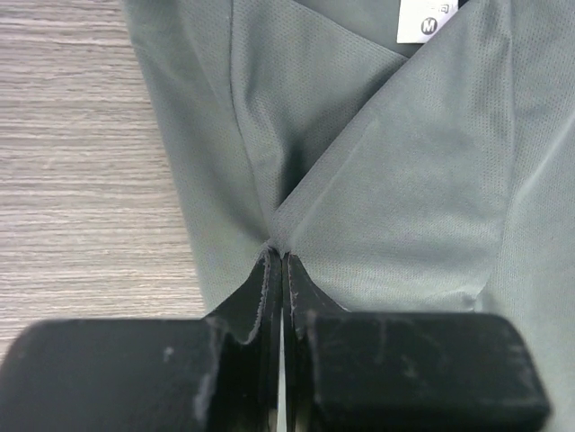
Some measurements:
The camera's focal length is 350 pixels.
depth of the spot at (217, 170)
approx. 168 millimeters

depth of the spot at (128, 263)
approx. 184 millimeters

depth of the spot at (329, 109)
approx. 164 millimeters

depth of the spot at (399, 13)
approx. 151 millimeters

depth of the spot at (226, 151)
approx. 166 millimeters

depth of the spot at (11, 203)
approx. 170 millimeters

